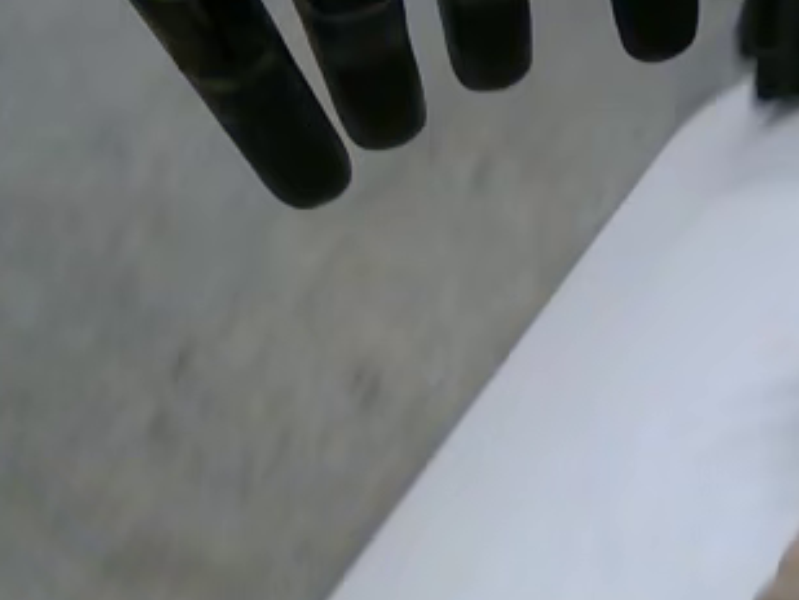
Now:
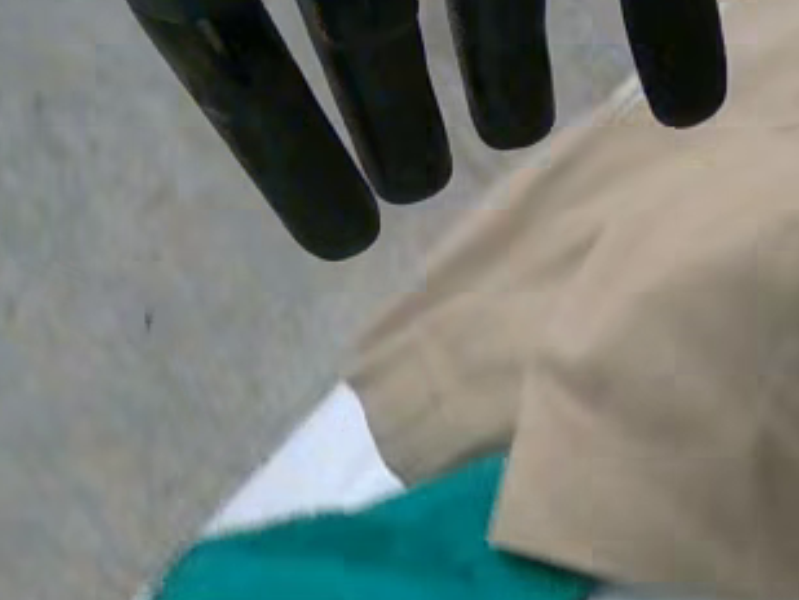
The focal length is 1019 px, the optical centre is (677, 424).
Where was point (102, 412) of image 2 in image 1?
out of view
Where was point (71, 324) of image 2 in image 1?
out of view
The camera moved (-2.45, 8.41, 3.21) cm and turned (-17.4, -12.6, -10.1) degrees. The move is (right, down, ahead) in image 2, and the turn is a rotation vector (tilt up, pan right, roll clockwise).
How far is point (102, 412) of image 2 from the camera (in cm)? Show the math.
In image 1: out of view, so can't triangulate
Depth: about 56.8 cm
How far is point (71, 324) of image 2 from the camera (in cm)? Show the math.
In image 1: out of view, so can't triangulate
Depth: about 55.2 cm
